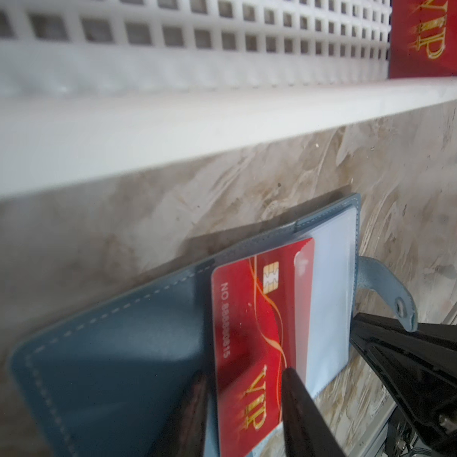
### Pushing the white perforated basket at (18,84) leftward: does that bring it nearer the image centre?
no

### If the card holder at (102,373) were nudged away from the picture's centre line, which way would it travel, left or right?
left

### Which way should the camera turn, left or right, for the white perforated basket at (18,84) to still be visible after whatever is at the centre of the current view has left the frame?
left

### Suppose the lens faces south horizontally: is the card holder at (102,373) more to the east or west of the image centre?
east

